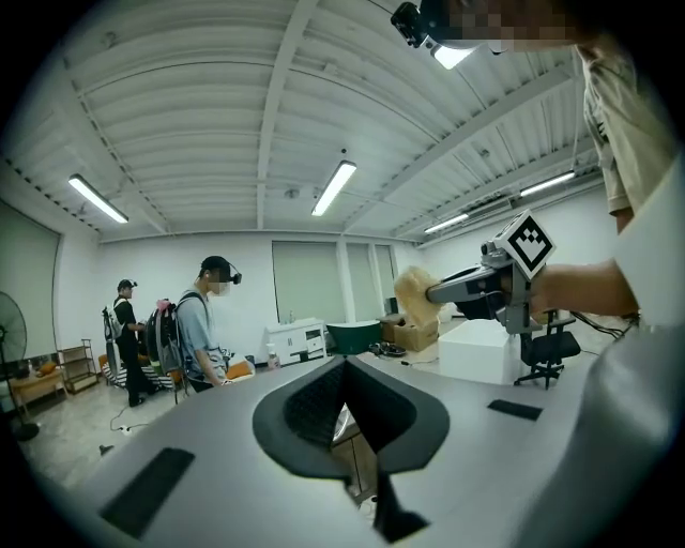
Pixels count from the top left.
The surface at column 341, row 280 sits deeper in the scene than the surface at column 318, row 183, by 5.3 ft.
The distance separating the surface at column 276, row 338 and the surface at column 341, row 280 is roughly 6.4 ft.
The range from the camera to the surface at column 431, row 171 is 6.8 ft.
Comparing how far the surface at column 276, row 338 and the surface at column 375, row 268 are from the camera, the nearer is the surface at column 276, row 338.
The estimated depth of the surface at column 216, row 302 from the camera is 8.1 ft.
